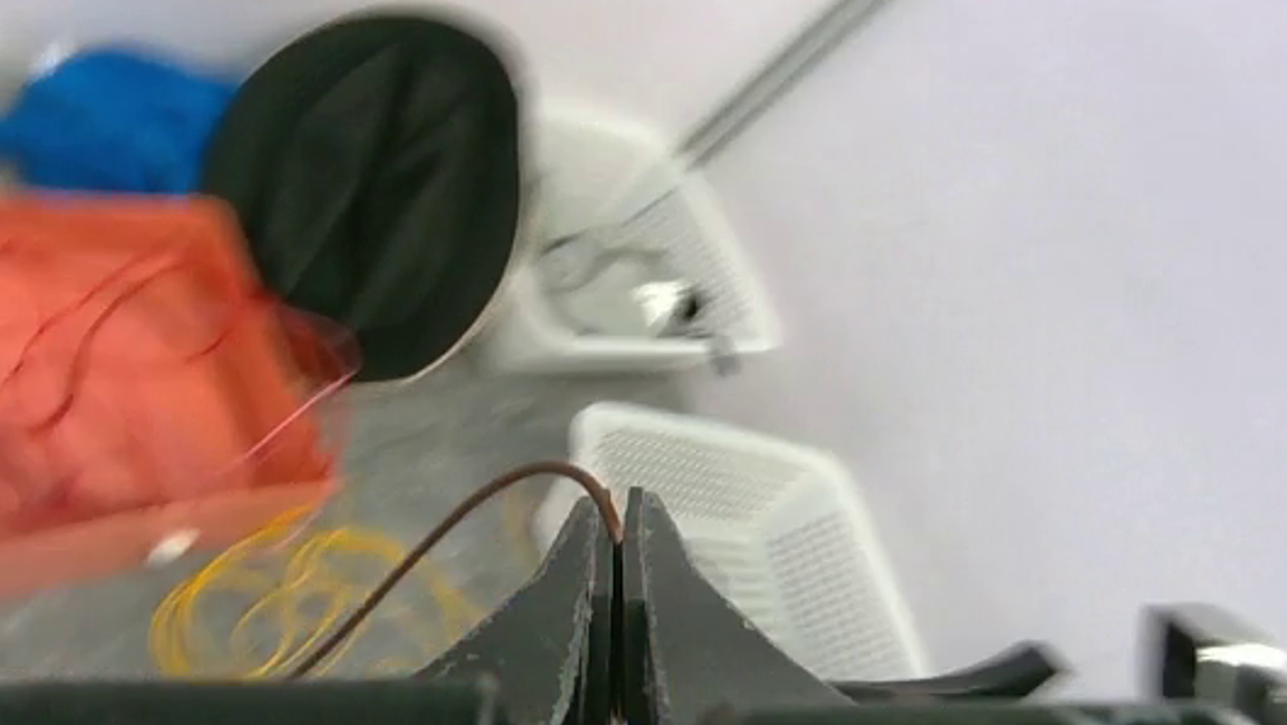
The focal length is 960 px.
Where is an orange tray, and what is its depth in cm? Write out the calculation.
Pixel: (30, 259)
Endpoints: (51, 203), (144, 561)
Span in pixels = √((144 − 51)² + (561 − 203)²) = 370 px
Actual span ≈ 20.4 cm
Depth = focal length × actual span ÷ span in pixels = 960 × 20.4 ÷ 370 = 52.9 cm
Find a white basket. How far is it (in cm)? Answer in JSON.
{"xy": [767, 509], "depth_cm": 89.7}
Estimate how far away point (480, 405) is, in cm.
76.2
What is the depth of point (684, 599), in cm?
9.8
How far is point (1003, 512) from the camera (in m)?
0.817
